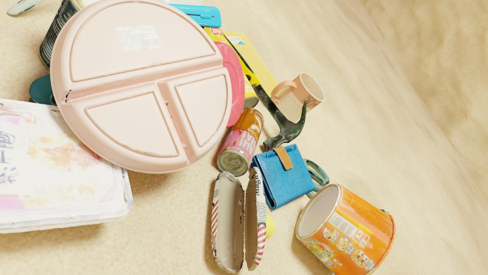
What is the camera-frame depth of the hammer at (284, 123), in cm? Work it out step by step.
Edges: (229, 32), (271, 149)
Real span across the view ≈ 27.0 cm
Span in pixels = √((271 − 229)² + (149 − 32)²) = 124 px
Focal length ≈ 350 px
Depth = focal length × real span / span in pixels = 350 × 27.0 / 124 = 76.2 cm
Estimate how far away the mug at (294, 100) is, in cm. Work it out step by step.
Edges: (279, 109), (315, 80)
Real span across the view ≈ 10.9 cm
Span in pixels = √((315 − 279)² + (109 − 80)²) = 46 px
Depth = focal length × real span / span in pixels = 350 × 10.9 / 46 = 82.9 cm
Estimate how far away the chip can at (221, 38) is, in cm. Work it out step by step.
Edges: (214, 27), (254, 106)
Real span across the view ≈ 18.2 cm
Span in pixels = √((254 − 214)² + (106 − 27)²) = 89 px
Depth = focal length × real span / span in pixels = 350 × 18.2 / 89 = 71.6 cm
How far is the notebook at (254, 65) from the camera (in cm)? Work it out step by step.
Edges: (224, 31), (270, 95)
Real span across the view ≈ 19.9 cm
Span in pixels = √((270 − 224)² + (95 − 31)²) = 79 px
Depth = focal length × real span / span in pixels = 350 × 19.9 / 79 = 88.2 cm
